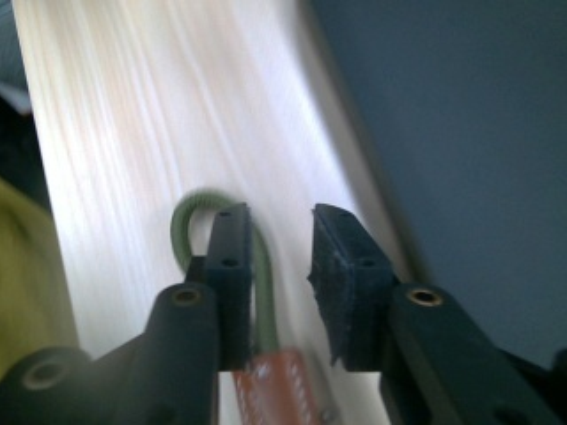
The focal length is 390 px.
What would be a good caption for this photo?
A robot gripper hovers over a green cord loop with a reddish-brown stitched end.
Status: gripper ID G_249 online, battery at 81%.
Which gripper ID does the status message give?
G_249
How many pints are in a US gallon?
There are eight US pints in one US gallon.
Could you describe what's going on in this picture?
Two dark gripper fingers reach over a pale surface with a wood-like grain, where a green cord loop is attached to a reddish-brown piece with light stitching. A dark blue-grey area fills the right side, and something yellow shows at the left edge. The picture is a bit blurry, and bright light washes over part of the pale surface.
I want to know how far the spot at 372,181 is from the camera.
5.8 inches
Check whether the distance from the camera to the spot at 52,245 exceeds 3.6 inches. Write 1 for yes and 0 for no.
1
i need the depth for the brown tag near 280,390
4.3 inches
